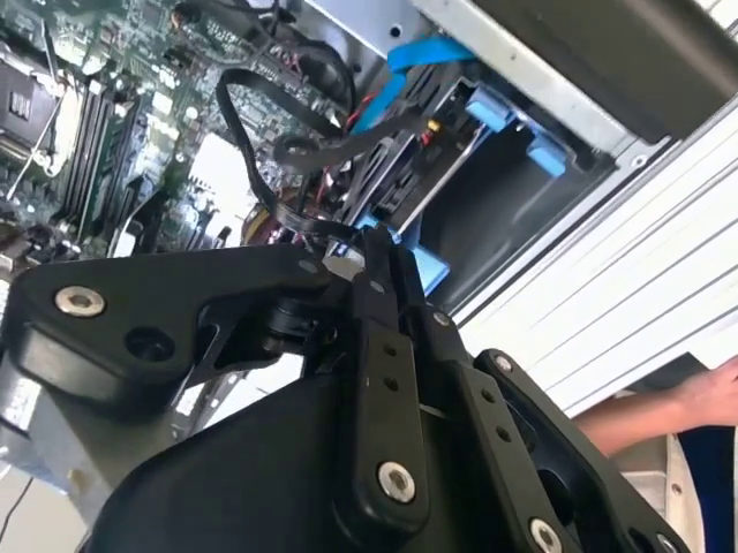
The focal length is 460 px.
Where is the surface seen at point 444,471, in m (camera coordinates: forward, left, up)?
(0.080, -0.014, -0.035)

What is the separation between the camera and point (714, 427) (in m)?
0.70

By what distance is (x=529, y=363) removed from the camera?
1.542ft

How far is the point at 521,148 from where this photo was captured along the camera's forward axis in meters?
0.26

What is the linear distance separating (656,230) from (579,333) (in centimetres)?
12.1

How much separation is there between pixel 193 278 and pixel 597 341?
43.7 cm

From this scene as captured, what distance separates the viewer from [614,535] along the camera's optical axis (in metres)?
0.08

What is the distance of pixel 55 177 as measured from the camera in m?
0.39

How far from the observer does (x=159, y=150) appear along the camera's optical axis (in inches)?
14.12

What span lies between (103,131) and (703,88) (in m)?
0.36

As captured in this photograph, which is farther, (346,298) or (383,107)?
(383,107)

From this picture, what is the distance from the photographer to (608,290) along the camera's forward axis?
15.78 inches

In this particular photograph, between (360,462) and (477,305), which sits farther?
(477,305)

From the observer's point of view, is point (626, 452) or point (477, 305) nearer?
point (477, 305)

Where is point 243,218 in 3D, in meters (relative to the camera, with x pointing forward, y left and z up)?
(0.383, 0.103, 0.047)

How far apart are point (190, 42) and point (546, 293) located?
349 millimetres

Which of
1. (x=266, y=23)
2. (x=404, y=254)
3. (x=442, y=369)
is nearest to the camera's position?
(x=442, y=369)

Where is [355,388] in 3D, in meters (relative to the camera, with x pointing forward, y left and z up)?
(0.081, 0.002, -0.020)

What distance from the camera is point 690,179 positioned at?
330 millimetres

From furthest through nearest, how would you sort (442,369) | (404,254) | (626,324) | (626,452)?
(626,452) → (626,324) → (404,254) → (442,369)

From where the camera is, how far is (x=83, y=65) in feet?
1.07

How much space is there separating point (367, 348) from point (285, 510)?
0.04 meters

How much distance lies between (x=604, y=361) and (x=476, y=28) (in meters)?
0.40
